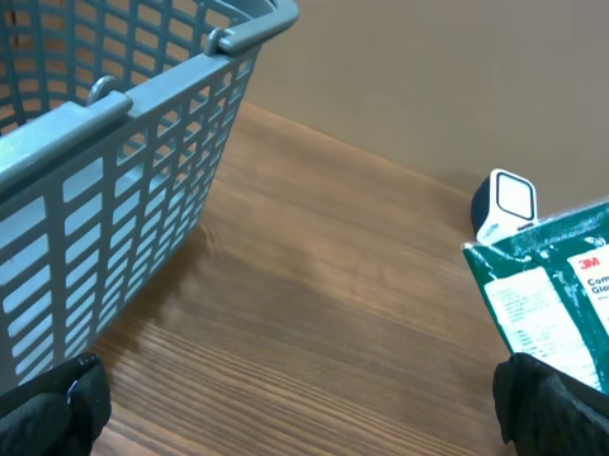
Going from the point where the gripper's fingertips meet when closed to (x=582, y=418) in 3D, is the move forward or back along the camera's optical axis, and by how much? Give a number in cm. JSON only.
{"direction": "back", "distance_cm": 2.6}

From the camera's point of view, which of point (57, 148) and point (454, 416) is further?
point (454, 416)

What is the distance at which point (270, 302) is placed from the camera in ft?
1.528

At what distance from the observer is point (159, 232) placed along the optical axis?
34.6 centimetres

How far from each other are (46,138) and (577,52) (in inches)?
28.79

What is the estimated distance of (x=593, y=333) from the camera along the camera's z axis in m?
0.329

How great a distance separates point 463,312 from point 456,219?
0.212 meters

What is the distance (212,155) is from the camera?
1.201 ft

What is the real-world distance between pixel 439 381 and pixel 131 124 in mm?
420

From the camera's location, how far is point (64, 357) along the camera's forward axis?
30.5 cm

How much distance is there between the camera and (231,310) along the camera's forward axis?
44.0 centimetres

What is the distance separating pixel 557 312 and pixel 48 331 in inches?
14.83

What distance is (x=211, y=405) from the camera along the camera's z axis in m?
0.364

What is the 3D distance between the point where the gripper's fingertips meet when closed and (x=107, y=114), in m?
0.127

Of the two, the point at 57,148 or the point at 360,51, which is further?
the point at 360,51

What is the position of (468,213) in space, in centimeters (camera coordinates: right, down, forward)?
(29.7, -2.6, 74.0)

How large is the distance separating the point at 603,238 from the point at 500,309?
0.108m

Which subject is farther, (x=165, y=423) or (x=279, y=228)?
(x=279, y=228)

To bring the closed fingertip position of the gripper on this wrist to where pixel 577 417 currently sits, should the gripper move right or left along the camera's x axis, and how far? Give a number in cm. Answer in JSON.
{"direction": "right", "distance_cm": 4.8}

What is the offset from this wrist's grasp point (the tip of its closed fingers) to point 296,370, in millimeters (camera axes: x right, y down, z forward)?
(-8, 110, 320)

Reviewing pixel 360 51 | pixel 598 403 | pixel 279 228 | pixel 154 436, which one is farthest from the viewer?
pixel 360 51

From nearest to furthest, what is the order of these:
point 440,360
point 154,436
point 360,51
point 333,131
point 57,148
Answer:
1. point 57,148
2. point 154,436
3. point 440,360
4. point 360,51
5. point 333,131

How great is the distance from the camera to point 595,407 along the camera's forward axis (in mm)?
67

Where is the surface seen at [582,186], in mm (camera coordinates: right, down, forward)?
(512, -76, 746)

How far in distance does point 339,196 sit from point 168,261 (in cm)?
29.4

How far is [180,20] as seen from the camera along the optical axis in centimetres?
36.2

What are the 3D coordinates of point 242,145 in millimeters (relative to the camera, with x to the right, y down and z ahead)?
(-99, -134, 667)
